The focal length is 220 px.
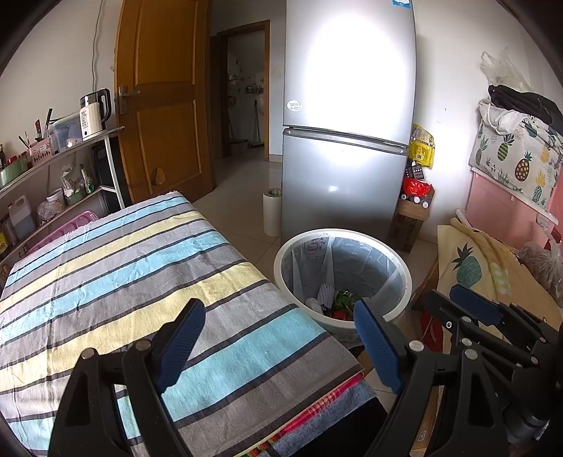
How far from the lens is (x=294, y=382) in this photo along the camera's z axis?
0.161m

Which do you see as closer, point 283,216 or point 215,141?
point 283,216

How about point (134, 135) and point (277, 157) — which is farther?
point (277, 157)

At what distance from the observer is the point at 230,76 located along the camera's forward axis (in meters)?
2.587

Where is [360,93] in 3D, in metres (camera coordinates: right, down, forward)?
(0.274, -0.493, 0.558)

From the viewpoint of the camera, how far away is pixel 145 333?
0.191 m

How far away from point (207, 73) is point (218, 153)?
1.602 m

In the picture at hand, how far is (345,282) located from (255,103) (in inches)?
151.27

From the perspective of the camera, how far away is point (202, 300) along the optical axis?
0.239m

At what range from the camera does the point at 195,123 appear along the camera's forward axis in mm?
1366

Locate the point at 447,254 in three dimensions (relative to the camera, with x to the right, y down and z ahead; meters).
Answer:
(0.539, 0.040, 0.533)

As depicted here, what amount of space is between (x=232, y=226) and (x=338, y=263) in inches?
38.57

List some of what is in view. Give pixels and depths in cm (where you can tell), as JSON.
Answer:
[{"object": "silver fridge", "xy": [348, 140], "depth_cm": 67.0}, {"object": "striped cloth", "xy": [123, 281], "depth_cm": 25.3}, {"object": "white trash bin", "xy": [399, 262], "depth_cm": 35.7}, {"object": "paper roll", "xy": [271, 212], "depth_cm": 116.2}, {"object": "kettle", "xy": [93, 114]}]

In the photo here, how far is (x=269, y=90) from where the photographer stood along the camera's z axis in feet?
6.991

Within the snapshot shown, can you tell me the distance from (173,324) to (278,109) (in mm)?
2677

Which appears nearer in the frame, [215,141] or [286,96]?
[286,96]

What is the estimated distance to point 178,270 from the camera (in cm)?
27.7

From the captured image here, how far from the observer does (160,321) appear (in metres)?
0.208
